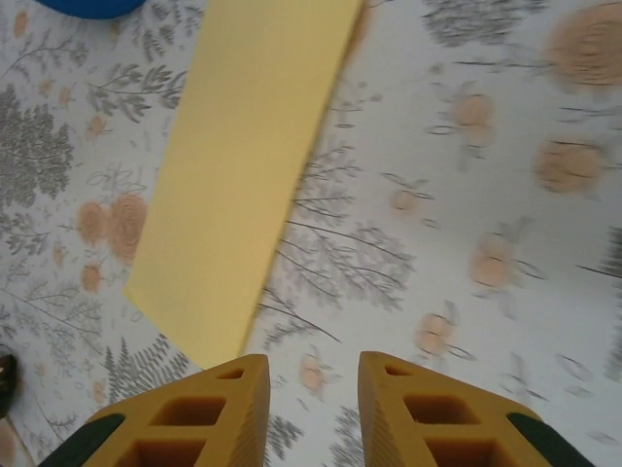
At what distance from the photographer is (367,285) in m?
0.17

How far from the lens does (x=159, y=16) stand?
0.23m

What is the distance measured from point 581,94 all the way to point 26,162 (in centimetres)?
37.4

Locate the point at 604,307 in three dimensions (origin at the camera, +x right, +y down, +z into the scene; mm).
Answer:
(97, 25, 126)

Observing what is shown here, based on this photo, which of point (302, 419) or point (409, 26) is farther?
point (302, 419)

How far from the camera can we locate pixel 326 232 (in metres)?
0.18

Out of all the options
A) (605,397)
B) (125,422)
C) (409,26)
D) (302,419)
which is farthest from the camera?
(302,419)

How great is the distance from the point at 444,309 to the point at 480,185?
0.05 meters

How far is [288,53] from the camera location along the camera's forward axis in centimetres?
18.4

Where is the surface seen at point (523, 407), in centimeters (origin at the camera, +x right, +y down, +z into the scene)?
(3.7, 3.1, 6.7)

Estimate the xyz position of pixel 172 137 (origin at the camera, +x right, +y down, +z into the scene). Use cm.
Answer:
(-8.2, -5.6, 22.6)

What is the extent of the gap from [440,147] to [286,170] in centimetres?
7.3

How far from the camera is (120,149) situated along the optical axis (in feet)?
0.82

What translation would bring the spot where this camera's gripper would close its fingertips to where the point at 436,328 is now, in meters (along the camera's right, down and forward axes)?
(0.049, 0.004, 0.059)

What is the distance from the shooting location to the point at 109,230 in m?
0.26

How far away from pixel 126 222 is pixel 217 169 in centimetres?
8.4

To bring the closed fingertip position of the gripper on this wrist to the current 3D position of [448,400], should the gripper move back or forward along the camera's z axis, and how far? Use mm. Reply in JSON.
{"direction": "back", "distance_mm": 22}

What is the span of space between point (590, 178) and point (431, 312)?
0.07 meters

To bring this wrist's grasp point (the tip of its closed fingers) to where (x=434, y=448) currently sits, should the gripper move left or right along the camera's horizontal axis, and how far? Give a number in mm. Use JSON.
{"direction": "right", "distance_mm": 18}

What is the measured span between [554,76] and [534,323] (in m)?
0.09

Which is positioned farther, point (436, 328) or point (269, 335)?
point (269, 335)

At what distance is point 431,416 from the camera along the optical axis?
7.4 centimetres

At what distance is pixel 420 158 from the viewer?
0.15 metres

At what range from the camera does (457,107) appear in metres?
0.15

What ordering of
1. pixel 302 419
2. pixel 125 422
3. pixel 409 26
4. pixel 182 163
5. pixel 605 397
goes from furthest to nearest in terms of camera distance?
pixel 182 163 > pixel 302 419 > pixel 409 26 > pixel 605 397 > pixel 125 422

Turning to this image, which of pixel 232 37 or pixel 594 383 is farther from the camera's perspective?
pixel 232 37

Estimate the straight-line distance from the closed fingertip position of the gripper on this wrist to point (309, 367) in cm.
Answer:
9.4
